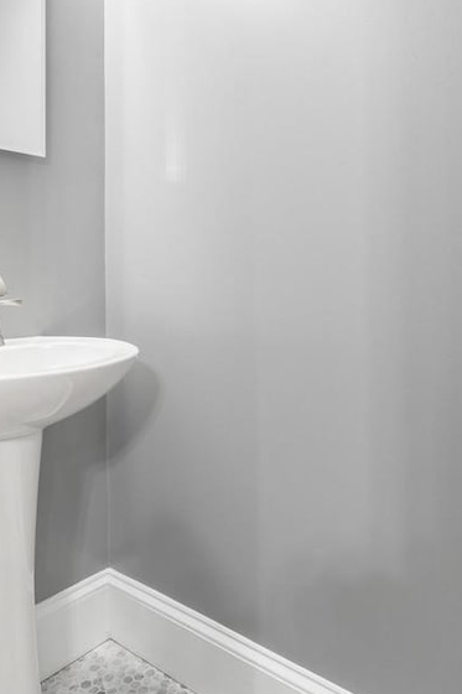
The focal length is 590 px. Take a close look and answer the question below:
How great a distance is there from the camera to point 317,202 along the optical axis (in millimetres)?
1080

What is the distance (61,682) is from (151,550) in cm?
34

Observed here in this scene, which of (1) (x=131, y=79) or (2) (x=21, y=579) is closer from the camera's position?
(2) (x=21, y=579)

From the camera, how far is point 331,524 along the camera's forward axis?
1137 millimetres

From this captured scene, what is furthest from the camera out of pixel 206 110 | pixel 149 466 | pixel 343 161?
pixel 149 466

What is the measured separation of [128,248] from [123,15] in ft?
1.89

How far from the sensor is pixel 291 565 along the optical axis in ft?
3.95

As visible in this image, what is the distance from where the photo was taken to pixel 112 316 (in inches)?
58.7

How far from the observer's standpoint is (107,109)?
4.70 ft

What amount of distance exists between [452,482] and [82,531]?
93 cm

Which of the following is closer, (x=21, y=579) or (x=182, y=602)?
(x=21, y=579)

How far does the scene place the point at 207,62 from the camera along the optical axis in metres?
1.20

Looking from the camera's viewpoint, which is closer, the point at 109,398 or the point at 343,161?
the point at 343,161

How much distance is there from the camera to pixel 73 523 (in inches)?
58.7

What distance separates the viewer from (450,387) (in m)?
0.96

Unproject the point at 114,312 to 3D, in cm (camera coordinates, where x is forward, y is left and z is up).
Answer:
(148, 30, 9)

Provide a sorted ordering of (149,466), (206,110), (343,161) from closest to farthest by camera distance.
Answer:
(343,161)
(206,110)
(149,466)

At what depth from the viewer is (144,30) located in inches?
51.8

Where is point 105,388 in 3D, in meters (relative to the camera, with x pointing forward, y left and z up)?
(1.03, 0.22, -0.07)

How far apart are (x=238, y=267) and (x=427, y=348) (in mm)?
424

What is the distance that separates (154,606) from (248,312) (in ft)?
2.49

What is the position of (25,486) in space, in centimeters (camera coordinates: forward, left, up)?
(108, 37, -25)

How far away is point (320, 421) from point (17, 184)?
0.83m
